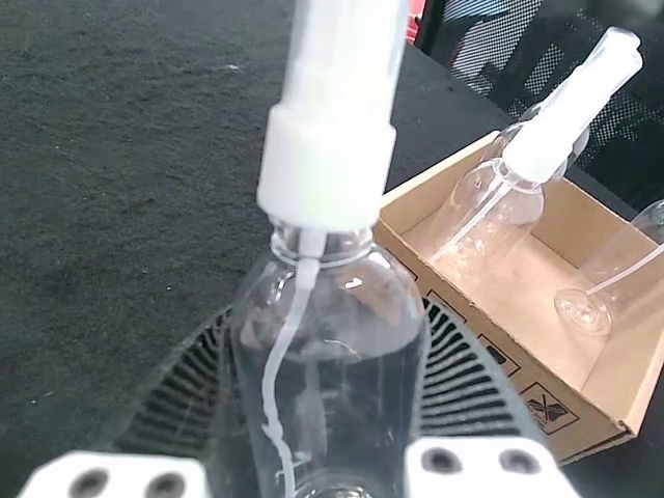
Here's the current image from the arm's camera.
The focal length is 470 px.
**Tell me how far into the scene the spot at pixel column 286, row 162 sits, measured from the camera.
a: 19.5 centimeters
b: 9.0 centimeters**
b

**Depth to the spot at pixel column 354, row 311, please.
a: 3.5 centimeters
b: 10.2 centimeters
c: 5.0 centimeters
d: 7.1 centimeters**
b

**Figure out the depth difference between the spot at pixel column 240, row 230 and the closer spot at pixel column 292, row 308
a: 36.6 centimeters
b: 18.0 centimeters**
b

**How far does the spot at pixel column 260, row 84 lie from the point of view of this shot?
a: 9.7 centimeters
b: 39.1 centimeters
c: 19.5 centimeters**
b

**Work out which of the spot at pixel column 95, row 145 and the spot at pixel column 180, row 326 is closer to the camera.
a: the spot at pixel column 95, row 145
b: the spot at pixel column 180, row 326**
b

**How far do you reckon the spot at pixel column 292, row 308 is from the spot at pixel column 286, row 162?
a: 3.2 centimeters
b: 7.0 centimeters
c: 1.5 centimeters**
a

**Let me check the distance from the spot at pixel column 260, row 84 to the spot at pixel column 240, row 230.
a: 35.4 centimeters
b: 7.8 centimeters
c: 16.6 centimeters**
c

